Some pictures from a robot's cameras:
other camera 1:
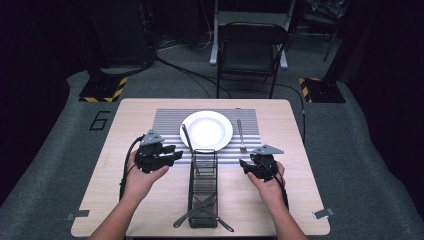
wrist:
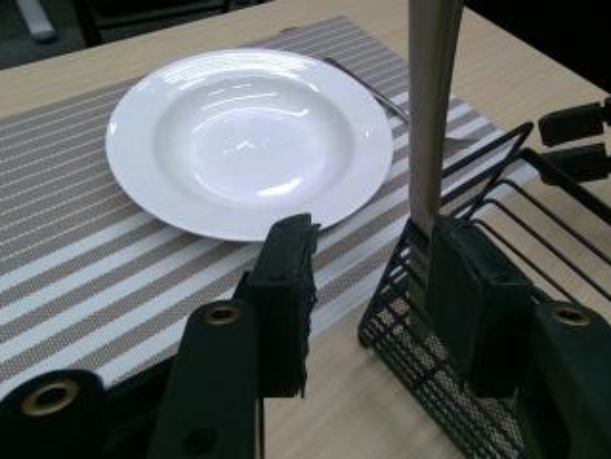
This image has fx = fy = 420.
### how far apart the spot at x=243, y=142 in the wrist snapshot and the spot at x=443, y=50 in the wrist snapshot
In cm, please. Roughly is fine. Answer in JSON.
{"answer_cm": 27}

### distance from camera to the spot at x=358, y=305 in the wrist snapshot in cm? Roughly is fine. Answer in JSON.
{"answer_cm": 28}

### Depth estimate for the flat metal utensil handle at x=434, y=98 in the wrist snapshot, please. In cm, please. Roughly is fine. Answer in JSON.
{"answer_cm": 11}

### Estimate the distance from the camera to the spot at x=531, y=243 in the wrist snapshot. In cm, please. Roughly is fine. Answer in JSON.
{"answer_cm": 31}

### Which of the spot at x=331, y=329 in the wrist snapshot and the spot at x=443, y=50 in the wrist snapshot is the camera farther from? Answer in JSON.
{"answer": "spot at x=331, y=329 in the wrist snapshot"}

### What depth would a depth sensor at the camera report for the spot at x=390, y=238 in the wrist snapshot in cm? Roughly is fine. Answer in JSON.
{"answer_cm": 31}

